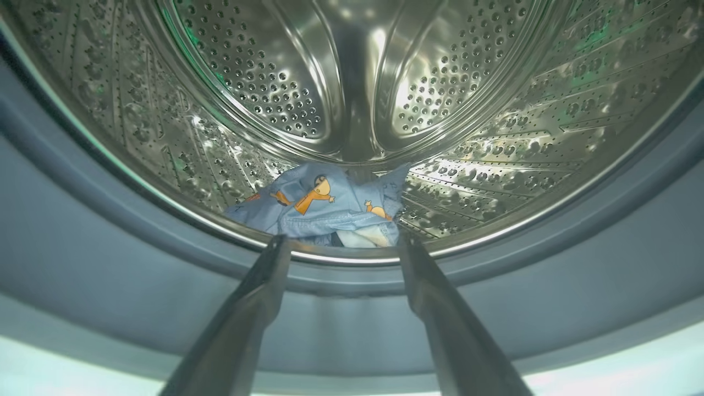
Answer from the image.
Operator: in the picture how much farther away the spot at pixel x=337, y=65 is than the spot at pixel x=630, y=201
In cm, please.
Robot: 23.1 cm.
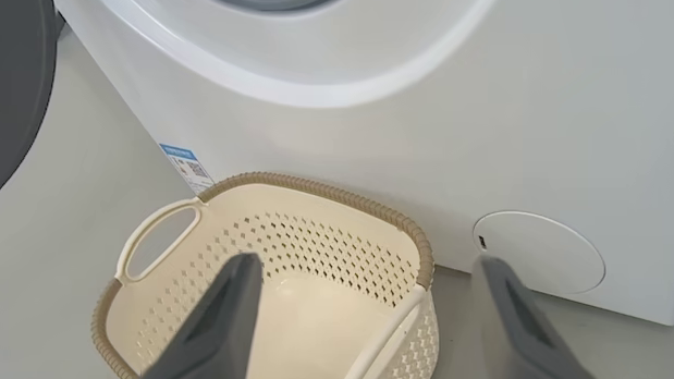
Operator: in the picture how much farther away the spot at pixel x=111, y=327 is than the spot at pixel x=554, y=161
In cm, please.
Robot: 14.8 cm.
